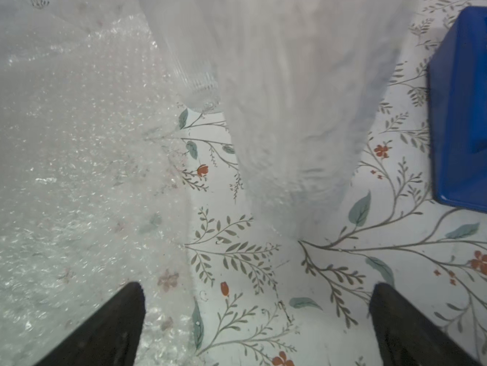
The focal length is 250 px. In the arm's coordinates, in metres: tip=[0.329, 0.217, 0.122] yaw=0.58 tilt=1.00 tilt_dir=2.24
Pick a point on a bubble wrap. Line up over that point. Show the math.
Bubble wrap: pixel (50, 209)
Spot straight below the gripper: (280, 306)
Gap right in the picture ≈ -0.225 m
Gap up in the picture ≈ 0.078 m
Picture right, in the arm's axes = (cos(yaw), sin(yaw)) = (cos(0.58), sin(0.58)) = (0.836, 0.548)
Picture up, in the arm's axes = (-sin(yaw), cos(yaw)) = (-0.548, 0.836)
Move = gap right · picture right + gap up · picture up = -0.225 · (0.836, 0.548) + 0.078 · (-0.548, 0.836) = (-0.231, -0.058) m
Goal = tip + move = (0.329, 0.217) + (-0.231, -0.058) = (0.098, 0.159) m
Distance to move = √((-0.231)² + (-0.058)²) = 0.238 m
Lined up to begin with (within 0.02 m)? 0.238 ≥ 0.02, so no
